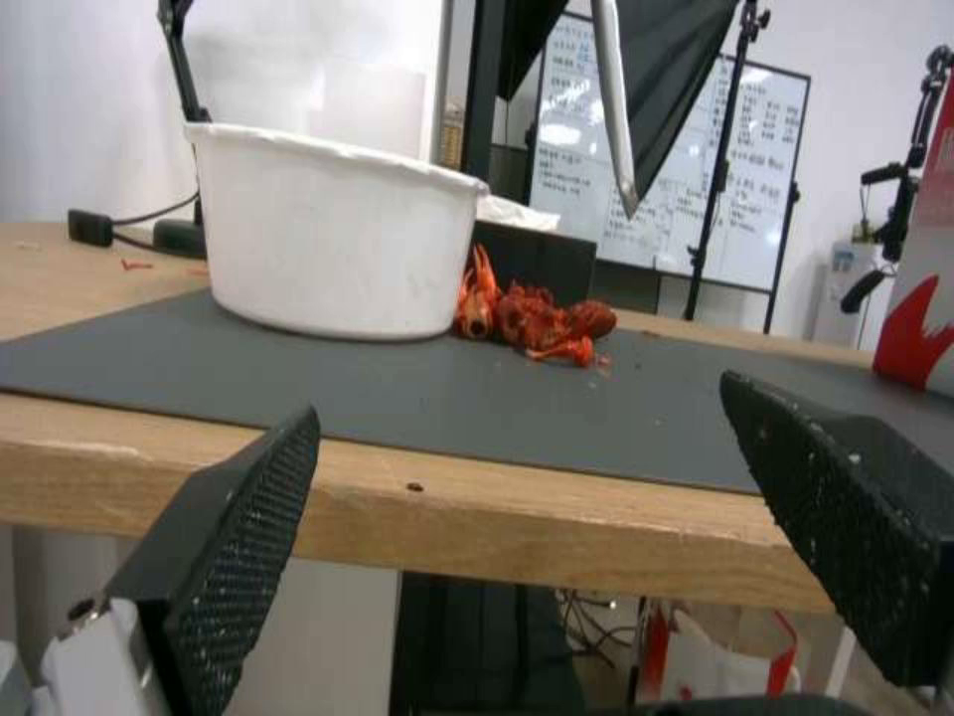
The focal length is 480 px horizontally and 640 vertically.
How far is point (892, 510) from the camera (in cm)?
7.1
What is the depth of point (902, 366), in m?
0.570
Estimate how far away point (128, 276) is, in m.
0.416
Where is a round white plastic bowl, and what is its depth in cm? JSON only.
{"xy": [336, 240], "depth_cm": 30.0}
